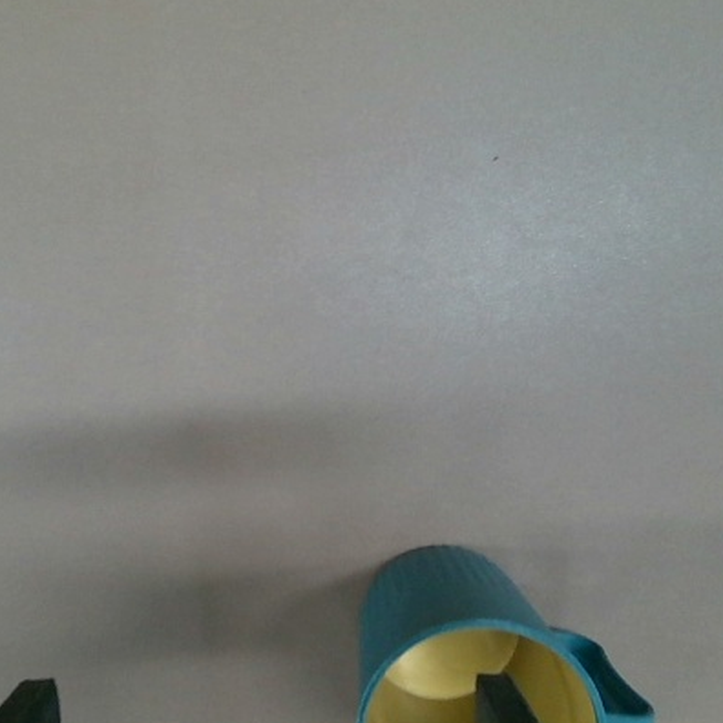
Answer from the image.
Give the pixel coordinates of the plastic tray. can't see any plastic tray
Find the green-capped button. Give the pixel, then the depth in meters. can't see any green-capped button
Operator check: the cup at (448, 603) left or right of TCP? right
